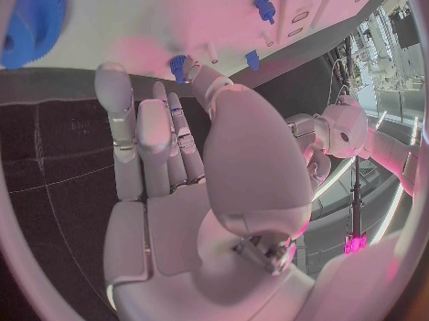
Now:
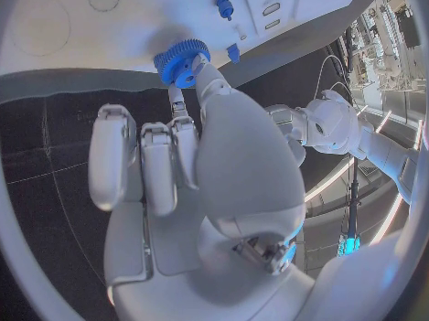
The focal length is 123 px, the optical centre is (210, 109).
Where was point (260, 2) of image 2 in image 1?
[295, 8]
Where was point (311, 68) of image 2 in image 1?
[313, 74]
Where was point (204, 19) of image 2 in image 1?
[237, 20]
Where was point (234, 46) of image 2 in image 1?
[254, 52]
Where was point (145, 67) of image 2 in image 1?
[158, 72]
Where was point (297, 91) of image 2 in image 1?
[300, 97]
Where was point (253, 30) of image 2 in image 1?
[275, 37]
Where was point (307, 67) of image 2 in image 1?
[309, 73]
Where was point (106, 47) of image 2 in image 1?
[116, 40]
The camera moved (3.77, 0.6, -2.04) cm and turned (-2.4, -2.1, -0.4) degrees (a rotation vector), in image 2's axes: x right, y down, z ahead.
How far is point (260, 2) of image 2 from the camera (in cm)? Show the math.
Same point in image 1: (295, 8)
Lens distortion: too large to triangulate
Depth by eye ≈ 10.8 cm
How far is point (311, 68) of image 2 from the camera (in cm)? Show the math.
Same point in image 1: (313, 74)
Lens distortion: too large to triangulate
Depth by eye ≈ 51.8 cm
